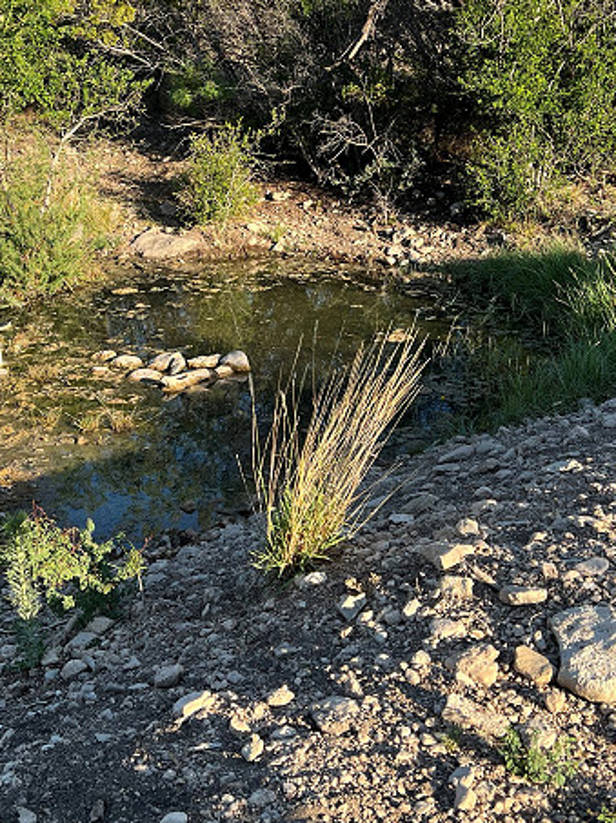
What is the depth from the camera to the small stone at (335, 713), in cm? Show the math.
Opposite edges: (311, 713), (359, 713)
Physical size across the line of sight ≈ 14.8 cm
Apparent size = 359 − 311 = 48 px
Focal length ≈ 940 px
Distance = focal length × physical size ÷ apparent size = 940 × 14.8 ÷ 48 = 289.8 cm
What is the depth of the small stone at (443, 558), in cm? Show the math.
Opposite edges: (419, 550), (475, 550)
Physical size across the line of sight ≈ 21.3 cm
Apparent size = 475 − 419 = 56 px
Distance = focal length × physical size ÷ apparent size = 940 × 21.3 ÷ 56 = 357.5 cm
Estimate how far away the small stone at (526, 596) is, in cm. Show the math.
Opposite edges: (499, 596), (548, 596)
Physical size across the line of sight ≈ 16.7 cm
Apparent size = 548 − 499 = 49 px
Distance = focal length × physical size ÷ apparent size = 940 × 16.7 ÷ 49 = 320.4 cm
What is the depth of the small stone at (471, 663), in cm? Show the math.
Opposite edges: (450, 666), (498, 666)
Physical size across the line of sight ≈ 14.9 cm
Apparent size = 498 − 450 = 48 px
Distance = focal length × physical size ÷ apparent size = 940 × 14.9 ÷ 48 = 291.8 cm
